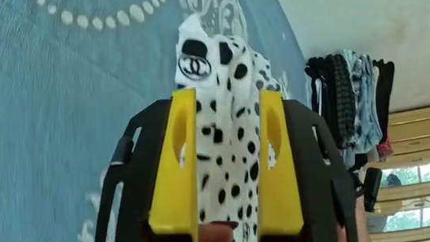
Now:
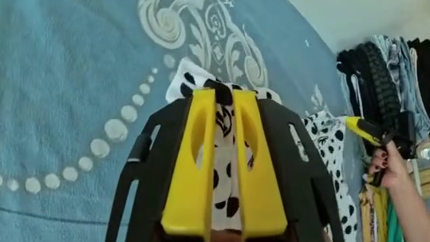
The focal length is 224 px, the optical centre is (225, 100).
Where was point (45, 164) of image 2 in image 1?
[82, 7]
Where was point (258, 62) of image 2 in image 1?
[243, 27]
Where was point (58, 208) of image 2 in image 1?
[80, 43]
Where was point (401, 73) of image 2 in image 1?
[362, 86]
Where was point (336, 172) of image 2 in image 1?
hidden
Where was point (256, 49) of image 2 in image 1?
[243, 17]
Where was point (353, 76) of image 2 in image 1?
[318, 80]
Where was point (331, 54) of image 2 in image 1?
[302, 57]
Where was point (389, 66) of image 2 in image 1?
[352, 77]
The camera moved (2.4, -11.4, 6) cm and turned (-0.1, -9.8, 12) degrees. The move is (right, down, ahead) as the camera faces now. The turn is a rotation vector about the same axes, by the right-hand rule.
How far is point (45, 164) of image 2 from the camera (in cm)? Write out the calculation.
In image 1: (82, 7)
Lens distortion: too large to triangulate
Depth ≈ 14.3 cm
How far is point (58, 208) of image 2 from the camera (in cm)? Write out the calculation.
In image 1: (80, 43)
Lens distortion: too large to triangulate
Depth ≈ 13.9 cm
